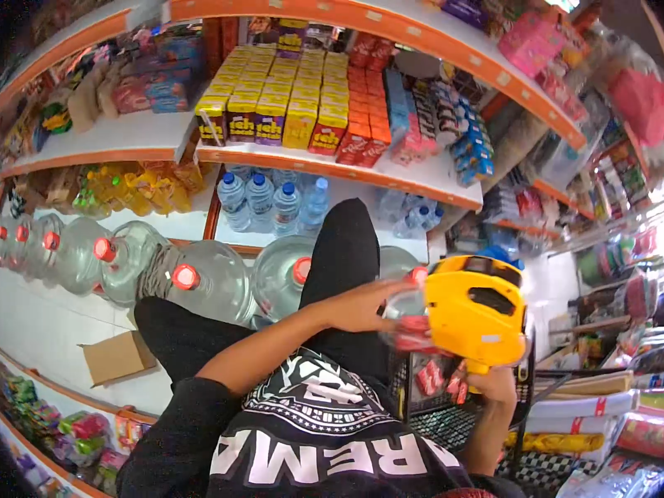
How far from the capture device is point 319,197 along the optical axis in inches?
29.93

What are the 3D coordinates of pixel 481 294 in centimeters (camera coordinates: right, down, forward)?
(16.3, 5.0, 24.2)

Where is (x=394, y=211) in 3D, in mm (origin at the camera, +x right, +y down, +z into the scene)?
(248, -153, 995)

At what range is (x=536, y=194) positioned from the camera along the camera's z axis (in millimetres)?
956

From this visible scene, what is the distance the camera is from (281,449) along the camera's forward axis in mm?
176

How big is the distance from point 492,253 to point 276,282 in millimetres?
1042

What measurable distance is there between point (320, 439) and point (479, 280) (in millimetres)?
229

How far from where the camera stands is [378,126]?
539 mm

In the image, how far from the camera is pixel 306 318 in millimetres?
342

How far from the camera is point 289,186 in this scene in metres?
0.66

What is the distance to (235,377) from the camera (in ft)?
1.00

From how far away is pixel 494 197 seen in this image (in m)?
0.89

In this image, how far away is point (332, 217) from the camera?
53.5 centimetres

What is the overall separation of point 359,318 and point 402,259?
1.813 feet

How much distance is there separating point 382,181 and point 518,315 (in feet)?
1.69

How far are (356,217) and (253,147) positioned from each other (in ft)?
1.10

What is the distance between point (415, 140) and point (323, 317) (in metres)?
0.52

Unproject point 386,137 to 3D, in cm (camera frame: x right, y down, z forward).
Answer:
(12.3, -25.5, 53.3)
